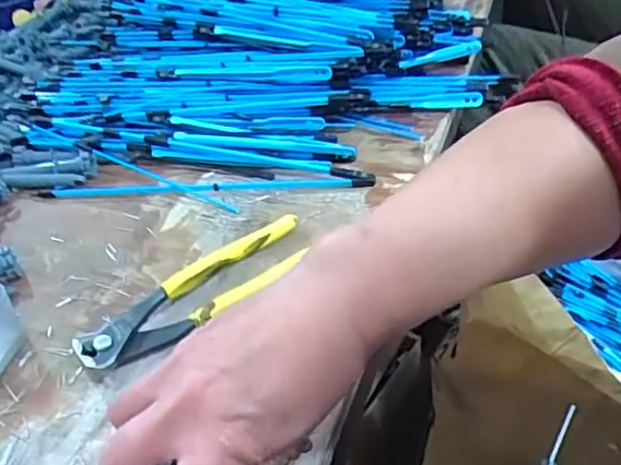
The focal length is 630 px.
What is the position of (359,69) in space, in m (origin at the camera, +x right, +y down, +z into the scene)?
(0.040, -0.135, 0.516)

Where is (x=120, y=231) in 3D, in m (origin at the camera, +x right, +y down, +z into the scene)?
(-0.137, 0.000, 0.453)

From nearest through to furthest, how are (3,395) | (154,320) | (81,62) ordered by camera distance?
1. (3,395)
2. (154,320)
3. (81,62)

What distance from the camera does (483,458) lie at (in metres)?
0.592

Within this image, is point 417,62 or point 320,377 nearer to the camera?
point 320,377

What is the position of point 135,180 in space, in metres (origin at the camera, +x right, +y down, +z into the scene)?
(-0.139, -0.041, 0.498)

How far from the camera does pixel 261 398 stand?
0.239m

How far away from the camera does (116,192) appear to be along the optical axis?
0.490 metres

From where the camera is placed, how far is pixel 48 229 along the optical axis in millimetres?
464

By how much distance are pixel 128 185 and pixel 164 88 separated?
0.112 m

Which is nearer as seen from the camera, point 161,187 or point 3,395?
point 3,395

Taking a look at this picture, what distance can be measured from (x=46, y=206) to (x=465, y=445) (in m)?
0.445

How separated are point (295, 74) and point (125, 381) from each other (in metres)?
0.296

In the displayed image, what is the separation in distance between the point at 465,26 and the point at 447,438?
413 millimetres

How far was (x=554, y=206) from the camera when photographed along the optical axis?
26.5 cm

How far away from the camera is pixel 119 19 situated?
64.9cm

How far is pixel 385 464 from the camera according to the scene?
0.891 m

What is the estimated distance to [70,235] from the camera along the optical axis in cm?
45.6

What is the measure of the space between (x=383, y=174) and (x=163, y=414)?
28.7 cm

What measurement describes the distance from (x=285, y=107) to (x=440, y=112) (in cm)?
13.5

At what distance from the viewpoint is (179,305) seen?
1.276 feet

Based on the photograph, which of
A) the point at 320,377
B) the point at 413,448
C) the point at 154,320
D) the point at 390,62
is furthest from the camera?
the point at 413,448

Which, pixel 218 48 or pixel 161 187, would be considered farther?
pixel 218 48
